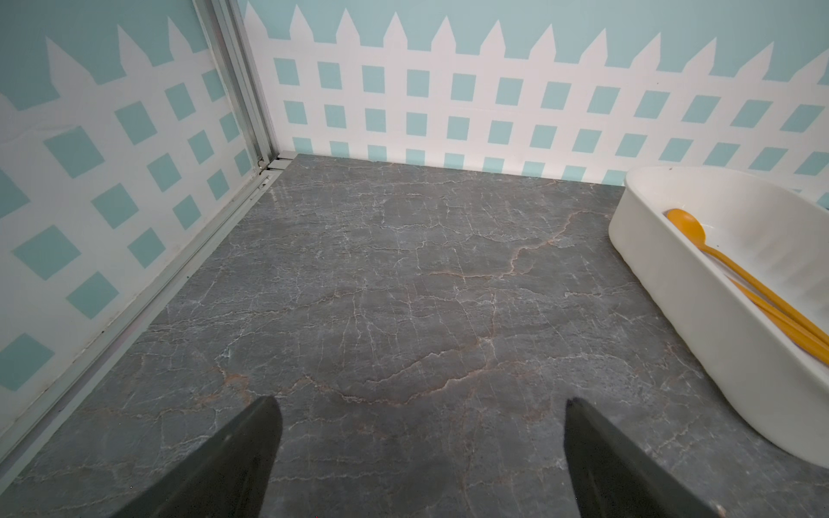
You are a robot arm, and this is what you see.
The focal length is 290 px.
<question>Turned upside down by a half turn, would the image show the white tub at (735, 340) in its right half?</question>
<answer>no</answer>
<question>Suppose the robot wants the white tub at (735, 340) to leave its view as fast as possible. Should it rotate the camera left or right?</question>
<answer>left</answer>
